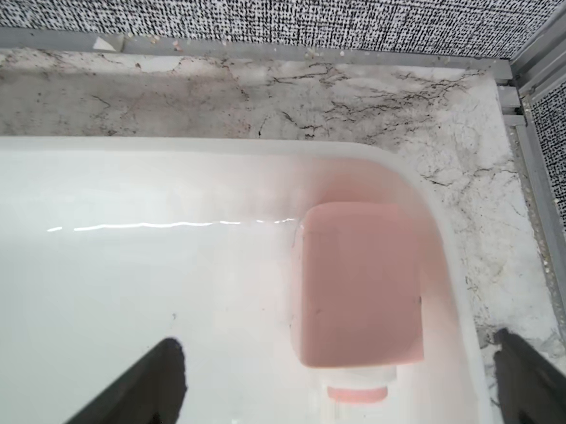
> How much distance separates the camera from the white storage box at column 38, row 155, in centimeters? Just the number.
15.3
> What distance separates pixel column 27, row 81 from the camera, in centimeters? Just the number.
24.1
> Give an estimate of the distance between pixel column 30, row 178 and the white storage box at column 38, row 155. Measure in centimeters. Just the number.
1.6
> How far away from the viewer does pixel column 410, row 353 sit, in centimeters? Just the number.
13.0
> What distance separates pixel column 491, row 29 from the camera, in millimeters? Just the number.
256
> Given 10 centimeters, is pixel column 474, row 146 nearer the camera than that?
no
